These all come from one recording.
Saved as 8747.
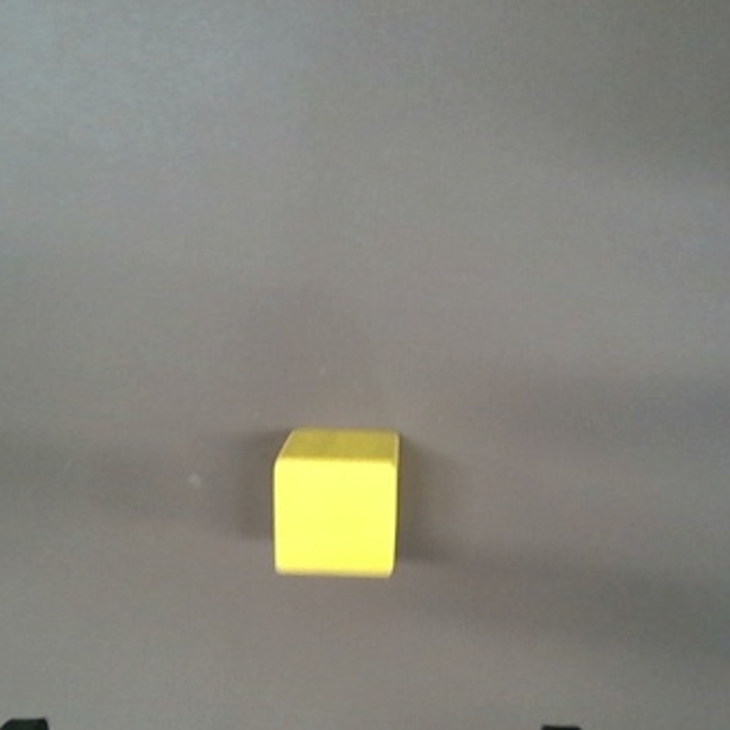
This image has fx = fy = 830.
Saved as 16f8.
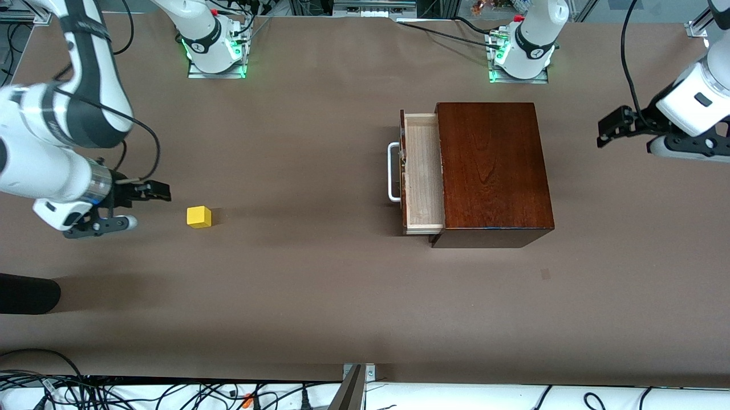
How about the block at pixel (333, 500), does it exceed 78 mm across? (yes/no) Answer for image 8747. No
